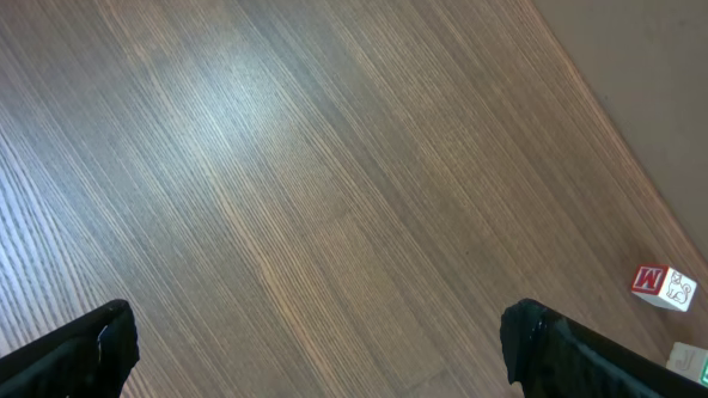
Query: Tell me whether the cube at (661, 285) is left or right of the end effector.
Result: right
Query: How far must the end effector move forward until its tips are level with the cube at (661, 285) (inches)? No need to be exact. Digits only.
Result: 8
